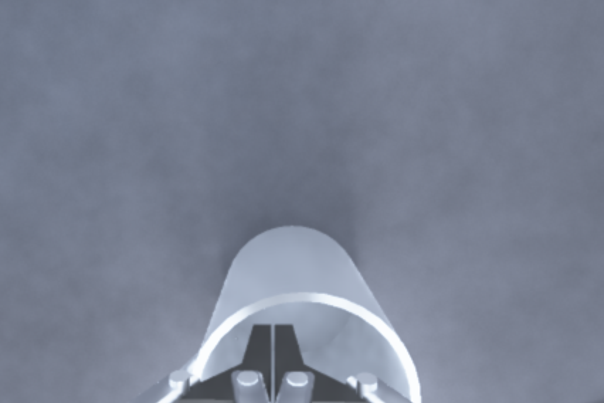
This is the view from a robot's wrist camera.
[request] What left/right and up/down correction puts the surface at 352,105 dead ahead of the jaws (m)? Number only. Positive means right and up.
[reply] (0.043, 0.073)
[request] Q: lateral offset of the mug at 318,327 from the end effector's fingertips. Answer in m. Number only. Count right as positive.
[reply] 0.026
[request] How far are the pincers' tips from the surface at 590,362 (m)? Number only.
[reply] 0.231
